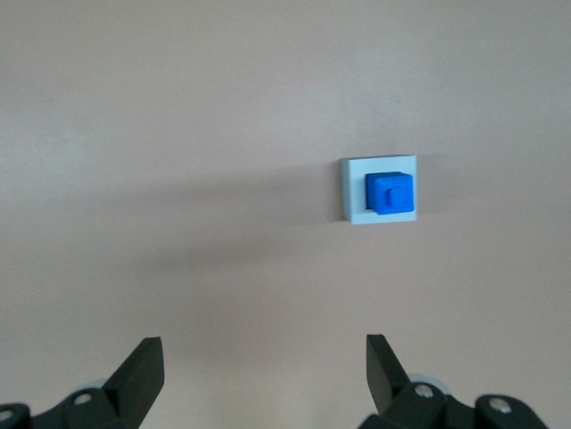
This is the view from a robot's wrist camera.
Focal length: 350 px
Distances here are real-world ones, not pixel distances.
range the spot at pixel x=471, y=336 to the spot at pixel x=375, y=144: 37.9 centimeters
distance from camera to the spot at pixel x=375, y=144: 54.1 centimeters
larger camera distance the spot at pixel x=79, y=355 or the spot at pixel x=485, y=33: the spot at pixel x=79, y=355
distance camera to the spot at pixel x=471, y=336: 60.1 centimeters
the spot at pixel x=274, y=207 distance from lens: 56.2 centimeters
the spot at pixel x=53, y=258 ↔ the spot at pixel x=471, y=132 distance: 71.9 centimeters
